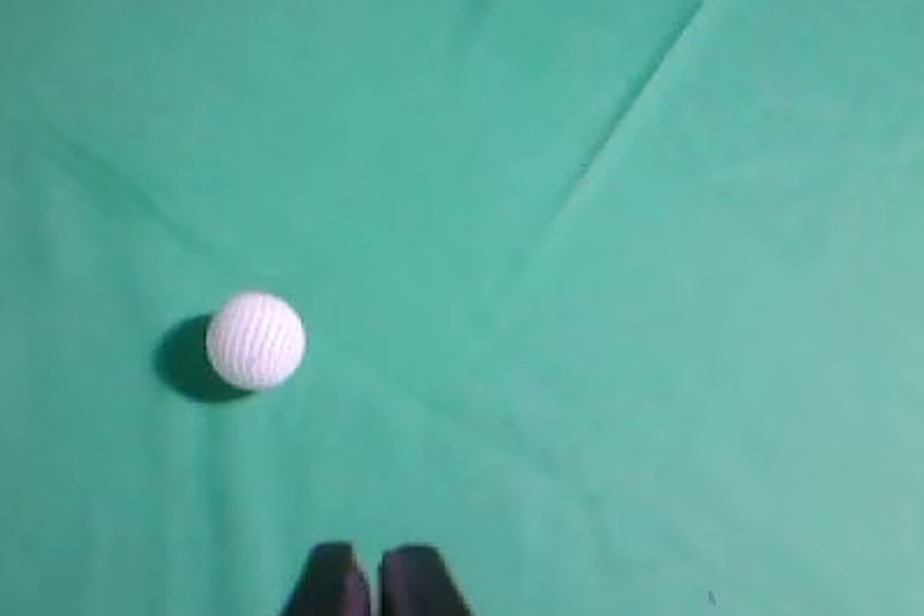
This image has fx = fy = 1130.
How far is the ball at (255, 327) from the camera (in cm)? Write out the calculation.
True size ≈ 4.0 cm
Edges: (255, 292), (255, 390)
Size in the image = 390 − 292 = 98 px
Depth = focal length × true size ÷ size in the image = 1130 × 4.0 ÷ 98 = 46.1 cm
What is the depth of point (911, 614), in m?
0.45
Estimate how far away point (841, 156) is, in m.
0.53
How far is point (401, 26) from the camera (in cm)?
55.3
